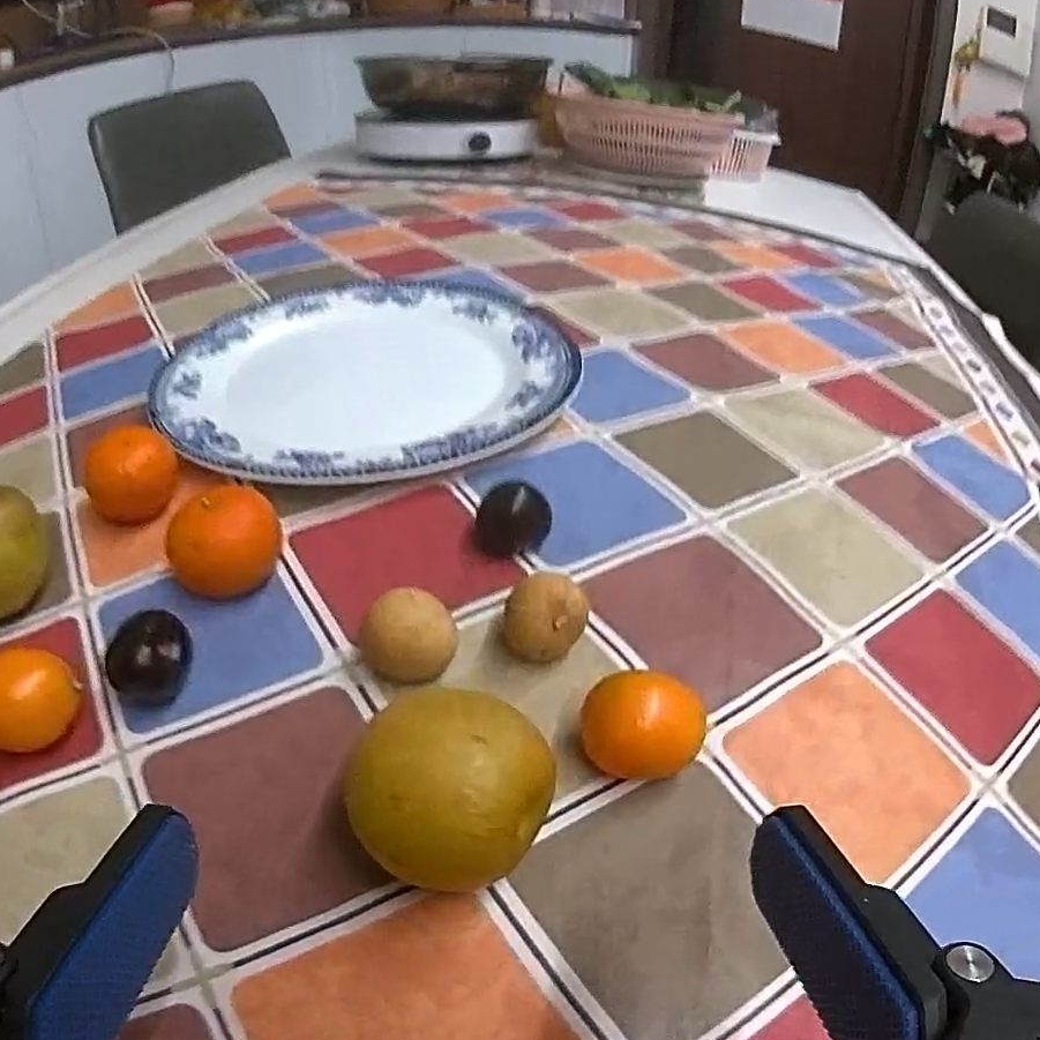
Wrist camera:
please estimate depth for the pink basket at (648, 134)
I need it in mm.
Around 650 mm.
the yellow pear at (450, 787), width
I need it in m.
Around 0.044 m.
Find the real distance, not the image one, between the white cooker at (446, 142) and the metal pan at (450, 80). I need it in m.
Around 0.082 m.
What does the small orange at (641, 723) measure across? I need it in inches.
Around 1.4 in.
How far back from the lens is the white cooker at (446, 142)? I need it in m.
Around 0.719 m.
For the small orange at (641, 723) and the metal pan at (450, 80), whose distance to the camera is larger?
The metal pan.
